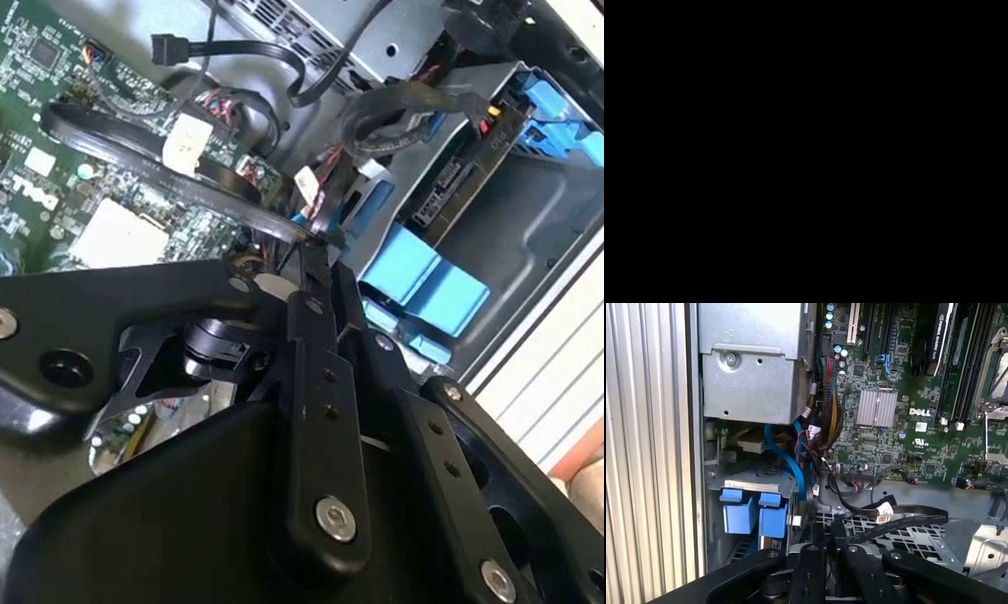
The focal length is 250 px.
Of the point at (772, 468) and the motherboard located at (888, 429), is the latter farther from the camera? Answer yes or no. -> Yes.
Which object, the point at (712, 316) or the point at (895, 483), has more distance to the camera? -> The point at (895, 483).
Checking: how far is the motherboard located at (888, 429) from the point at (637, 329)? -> 35.0 centimetres.
